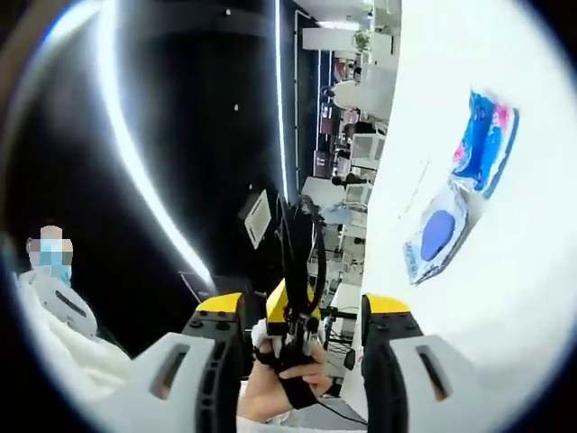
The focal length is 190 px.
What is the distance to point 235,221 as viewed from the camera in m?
3.265

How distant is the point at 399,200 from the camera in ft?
1.833

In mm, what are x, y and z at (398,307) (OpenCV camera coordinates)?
(51, 49, 77)

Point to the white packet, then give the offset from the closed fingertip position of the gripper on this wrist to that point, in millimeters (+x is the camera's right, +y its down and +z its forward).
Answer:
(436, 236), offset (229, -9, 137)

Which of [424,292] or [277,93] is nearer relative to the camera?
[424,292]

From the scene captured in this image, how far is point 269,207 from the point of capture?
415.9cm

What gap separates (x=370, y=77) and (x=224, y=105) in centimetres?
215.5

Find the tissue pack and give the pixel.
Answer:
(485, 136)

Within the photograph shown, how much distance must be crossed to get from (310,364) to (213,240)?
2.992m

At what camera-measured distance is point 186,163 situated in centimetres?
203.9

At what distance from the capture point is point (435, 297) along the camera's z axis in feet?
0.748

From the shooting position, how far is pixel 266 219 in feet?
13.293

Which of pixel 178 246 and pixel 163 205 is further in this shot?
pixel 178 246

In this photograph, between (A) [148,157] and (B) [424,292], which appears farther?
(A) [148,157]

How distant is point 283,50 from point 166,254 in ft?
16.519

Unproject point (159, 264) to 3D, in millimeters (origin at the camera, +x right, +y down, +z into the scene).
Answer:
(-1888, 736, 1977)

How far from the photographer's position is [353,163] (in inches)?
136.12

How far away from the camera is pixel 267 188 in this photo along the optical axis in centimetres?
405.6

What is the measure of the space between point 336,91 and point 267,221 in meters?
2.928
